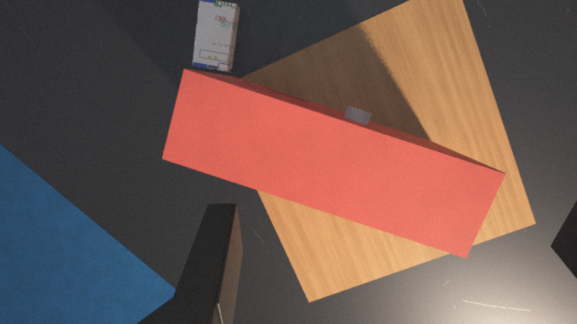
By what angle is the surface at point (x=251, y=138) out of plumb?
About 90°.
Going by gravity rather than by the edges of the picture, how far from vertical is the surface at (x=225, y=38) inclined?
About 88°.
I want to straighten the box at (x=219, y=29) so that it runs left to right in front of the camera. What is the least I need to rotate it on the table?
About 80°.
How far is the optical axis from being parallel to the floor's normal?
About 12°.
